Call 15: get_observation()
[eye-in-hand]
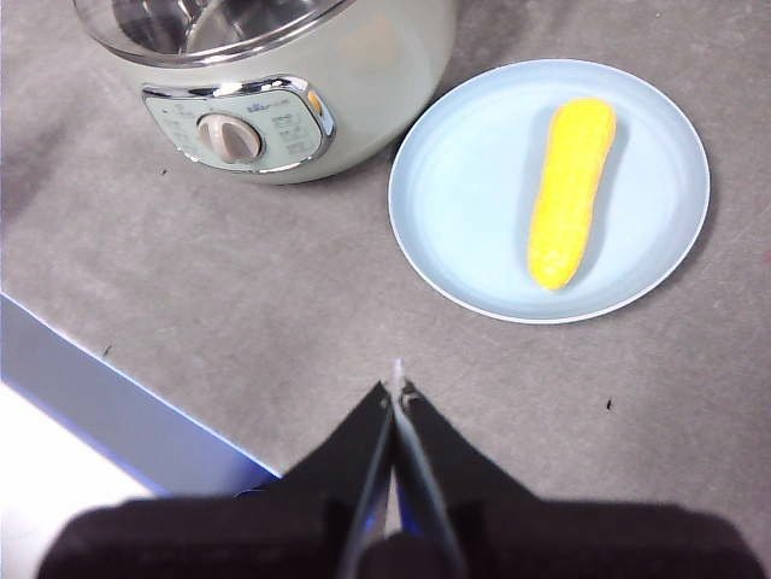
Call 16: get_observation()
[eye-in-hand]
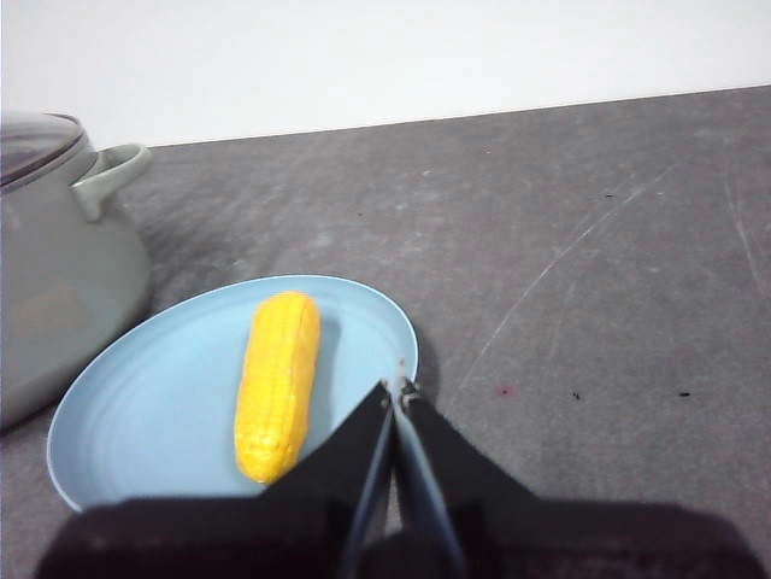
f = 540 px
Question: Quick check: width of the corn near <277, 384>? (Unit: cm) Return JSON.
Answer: {"estimate_cm": 3.7}

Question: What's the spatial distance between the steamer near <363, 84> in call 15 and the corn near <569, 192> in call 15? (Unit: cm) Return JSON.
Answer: {"estimate_cm": 14.5}

